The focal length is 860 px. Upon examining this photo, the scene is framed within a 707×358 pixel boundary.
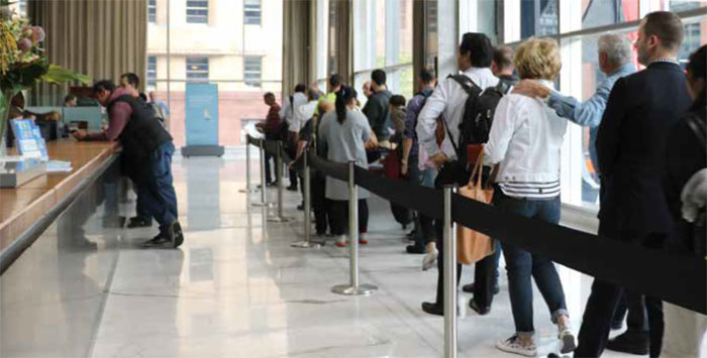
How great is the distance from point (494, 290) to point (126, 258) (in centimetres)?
324

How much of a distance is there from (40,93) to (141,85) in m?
2.31

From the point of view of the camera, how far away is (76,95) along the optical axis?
13.8 m

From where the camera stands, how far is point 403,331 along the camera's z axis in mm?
4660

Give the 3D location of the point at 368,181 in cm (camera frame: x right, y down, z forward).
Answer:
(9, 1, 534)

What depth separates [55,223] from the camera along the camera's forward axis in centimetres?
295

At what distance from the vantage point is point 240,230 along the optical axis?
866 cm

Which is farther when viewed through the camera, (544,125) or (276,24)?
(276,24)

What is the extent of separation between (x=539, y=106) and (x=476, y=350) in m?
1.24

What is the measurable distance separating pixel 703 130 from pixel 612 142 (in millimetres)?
1071

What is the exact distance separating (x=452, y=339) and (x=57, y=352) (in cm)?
158

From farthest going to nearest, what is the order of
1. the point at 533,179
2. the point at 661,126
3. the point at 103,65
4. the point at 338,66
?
the point at 103,65
the point at 338,66
the point at 533,179
the point at 661,126

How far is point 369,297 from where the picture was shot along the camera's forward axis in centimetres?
553

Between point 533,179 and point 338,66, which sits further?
point 338,66

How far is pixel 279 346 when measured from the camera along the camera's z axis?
14.3ft

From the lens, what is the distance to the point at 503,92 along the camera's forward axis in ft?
15.5

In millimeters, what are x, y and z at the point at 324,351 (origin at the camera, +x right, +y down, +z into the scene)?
(-143, 856, 4266)

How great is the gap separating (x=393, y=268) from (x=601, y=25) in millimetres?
2573

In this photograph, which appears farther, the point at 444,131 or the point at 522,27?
the point at 522,27

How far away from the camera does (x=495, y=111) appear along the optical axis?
435cm

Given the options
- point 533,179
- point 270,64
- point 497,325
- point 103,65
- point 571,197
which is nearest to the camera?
point 533,179

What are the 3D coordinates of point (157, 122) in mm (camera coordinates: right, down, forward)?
(-1731, -498, 7582)

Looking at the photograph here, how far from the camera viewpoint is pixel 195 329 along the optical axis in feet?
15.5
